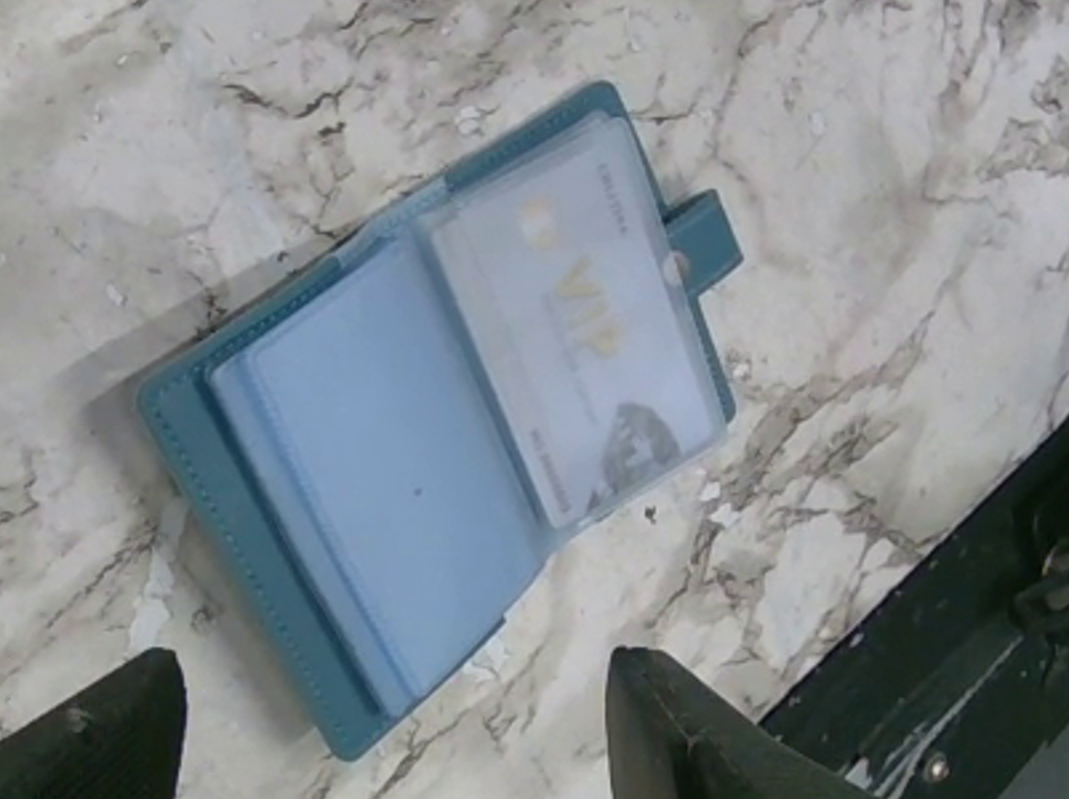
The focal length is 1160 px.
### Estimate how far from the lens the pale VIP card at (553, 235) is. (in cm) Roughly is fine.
It's about 29 cm away.

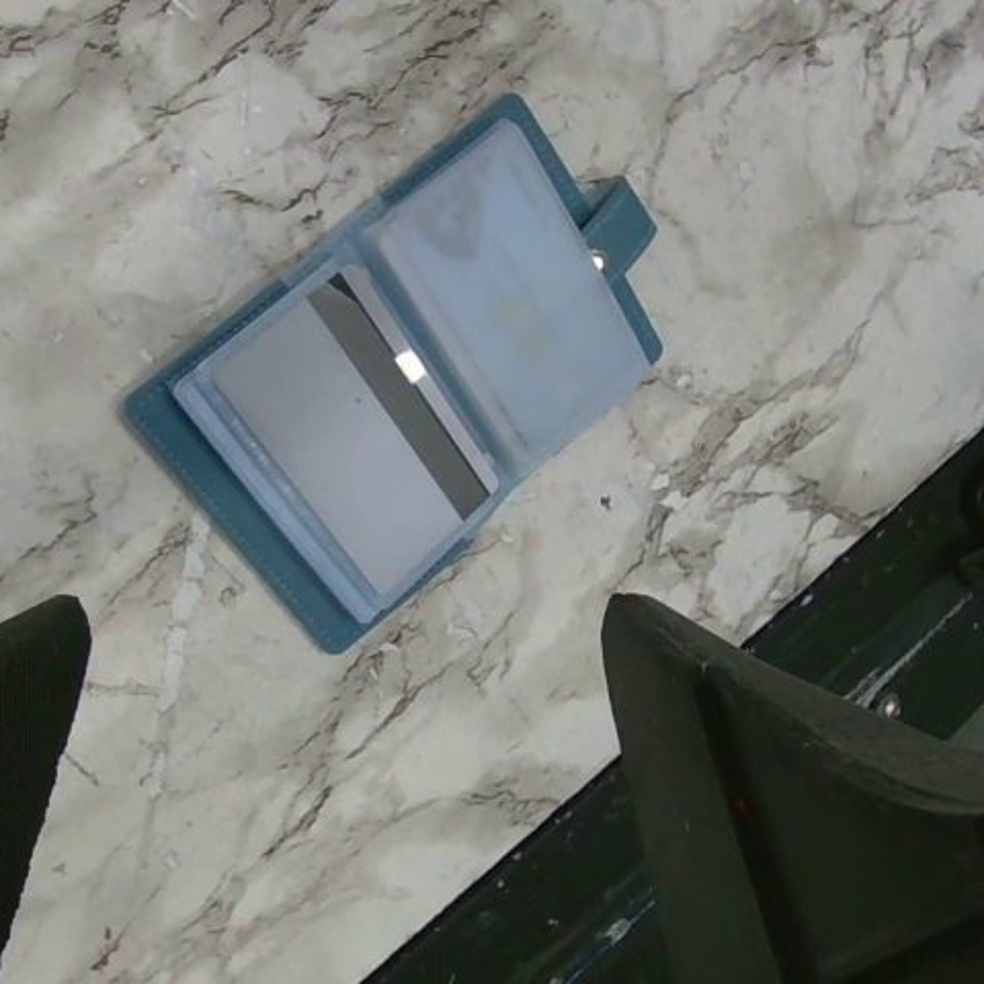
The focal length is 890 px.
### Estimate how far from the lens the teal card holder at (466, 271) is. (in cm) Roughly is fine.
It's about 27 cm away.

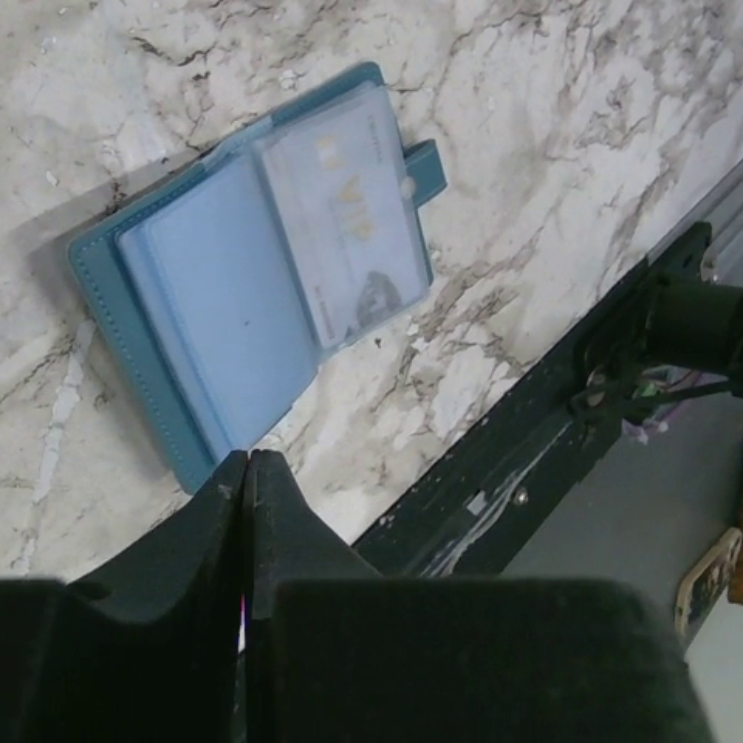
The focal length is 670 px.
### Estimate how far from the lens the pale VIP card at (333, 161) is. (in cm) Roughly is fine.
It's about 25 cm away.

